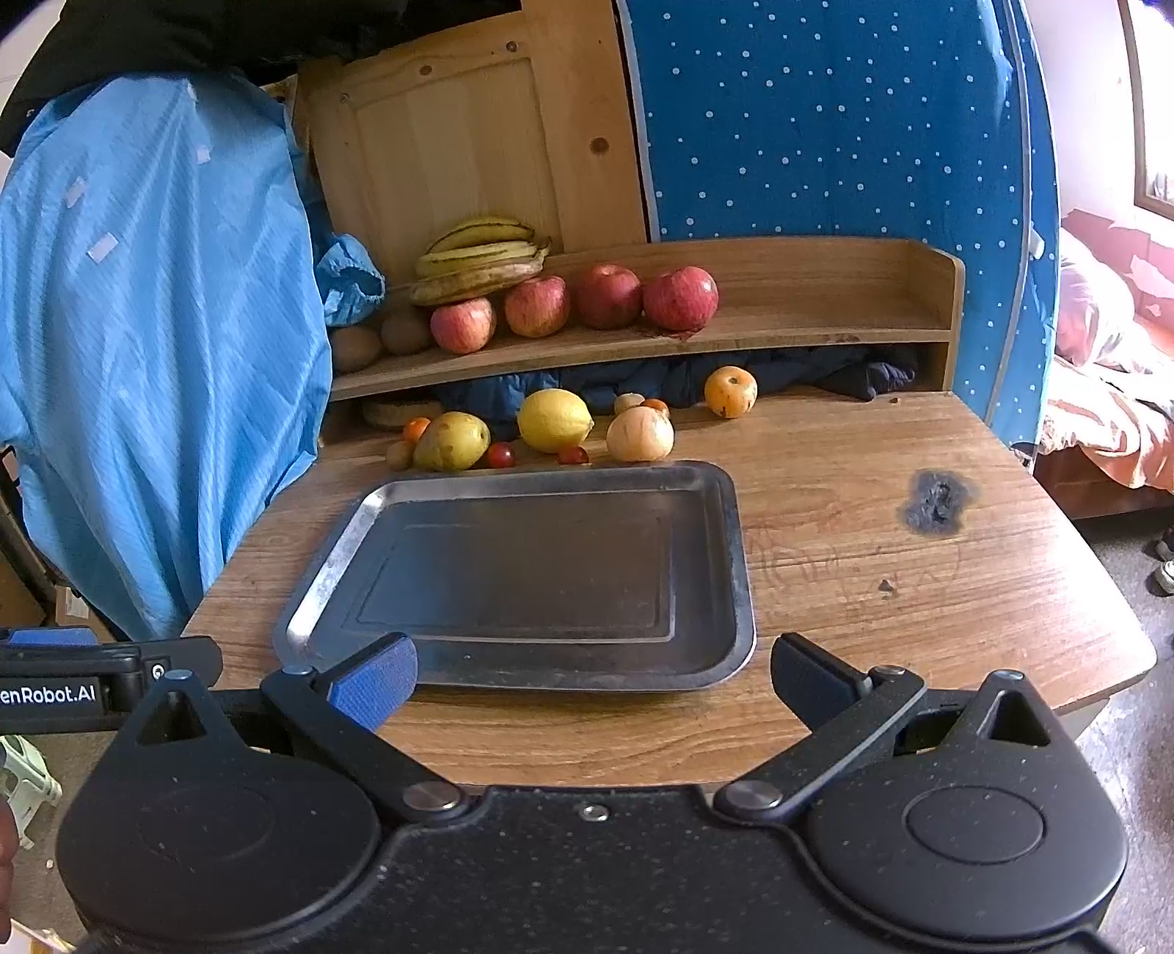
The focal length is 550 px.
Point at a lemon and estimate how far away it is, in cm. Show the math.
Position in the image: (552, 419)
Edge pixels: (520, 431), (587, 407)
Size in the image = √((587 − 520)² + (431 − 407)²) = 71 px
Real size ≈ 5.9 cm
Distance from the camera = focal length × real size / size in the image = 550 × 5.9 / 71 = 45.7 cm
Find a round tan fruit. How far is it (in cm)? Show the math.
Position in the image: (731, 389)
Edge pixels: (704, 392), (757, 392)
Size in the image = 757 − 704 = 53 px
Real size ≈ 4.5 cm
Distance from the camera = focal length × real size / size in the image = 550 × 4.5 / 53 = 46.7 cm
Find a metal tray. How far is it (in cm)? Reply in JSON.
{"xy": [569, 577], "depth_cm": 33.6}
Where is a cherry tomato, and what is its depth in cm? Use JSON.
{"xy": [499, 455], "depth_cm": 45.6}
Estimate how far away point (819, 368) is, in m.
0.467
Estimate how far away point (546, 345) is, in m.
0.500
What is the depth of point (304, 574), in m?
0.360
